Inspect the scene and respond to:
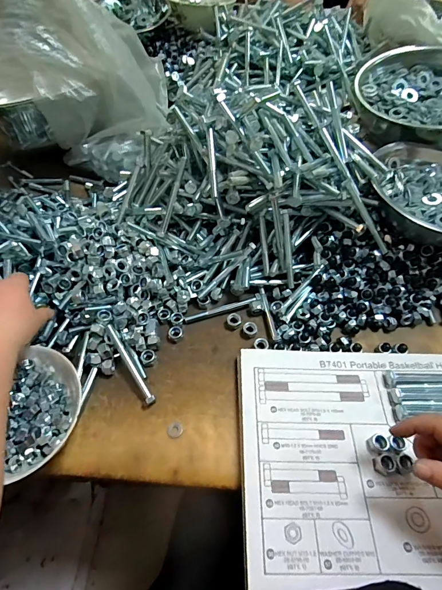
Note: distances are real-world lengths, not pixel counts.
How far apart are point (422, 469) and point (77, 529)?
0.957m

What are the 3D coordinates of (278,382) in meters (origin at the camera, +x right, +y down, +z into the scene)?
(0.066, 0.101, 0.395)

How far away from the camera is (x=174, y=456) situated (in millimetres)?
365

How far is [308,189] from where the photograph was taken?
1.553 ft

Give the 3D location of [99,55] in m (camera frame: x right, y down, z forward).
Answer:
(-0.175, -0.345, 0.497)

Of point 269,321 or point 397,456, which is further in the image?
point 269,321

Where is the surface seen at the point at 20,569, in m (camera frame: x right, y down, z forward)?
(-0.503, 0.689, 0.867)

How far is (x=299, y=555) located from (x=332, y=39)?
79.5 centimetres

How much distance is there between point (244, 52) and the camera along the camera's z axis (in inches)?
25.37

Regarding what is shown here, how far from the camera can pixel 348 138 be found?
46.8 cm

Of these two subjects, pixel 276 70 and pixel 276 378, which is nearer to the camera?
pixel 276 378

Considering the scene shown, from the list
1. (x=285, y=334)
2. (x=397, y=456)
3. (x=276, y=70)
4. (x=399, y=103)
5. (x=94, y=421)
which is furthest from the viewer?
(x=276, y=70)

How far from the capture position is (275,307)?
454 millimetres

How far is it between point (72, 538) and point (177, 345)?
31.82 inches

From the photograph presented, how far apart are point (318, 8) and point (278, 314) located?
64.4 centimetres

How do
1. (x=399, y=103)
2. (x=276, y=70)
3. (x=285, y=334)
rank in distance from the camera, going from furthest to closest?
(x=276, y=70) → (x=399, y=103) → (x=285, y=334)

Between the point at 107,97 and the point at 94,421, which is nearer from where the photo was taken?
the point at 94,421

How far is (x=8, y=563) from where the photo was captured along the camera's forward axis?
0.864 m

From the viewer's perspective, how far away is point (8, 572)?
862mm

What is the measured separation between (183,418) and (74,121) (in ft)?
1.568

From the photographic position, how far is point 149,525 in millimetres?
927

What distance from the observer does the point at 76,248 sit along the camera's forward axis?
0.448 meters

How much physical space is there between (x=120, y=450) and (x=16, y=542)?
0.793 m
